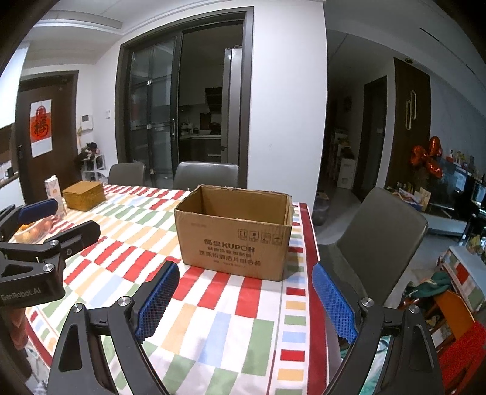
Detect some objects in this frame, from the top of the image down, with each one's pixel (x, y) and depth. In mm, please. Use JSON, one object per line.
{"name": "gray chair", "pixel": [132, 174], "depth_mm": 959}
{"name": "gray chair", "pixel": [188, 175], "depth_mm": 954}
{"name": "brown cardboard box", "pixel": [241, 232], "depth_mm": 338}
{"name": "gray chair", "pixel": [371, 255], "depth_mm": 600}
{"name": "checkered tablecloth", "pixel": [218, 333], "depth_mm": 268}

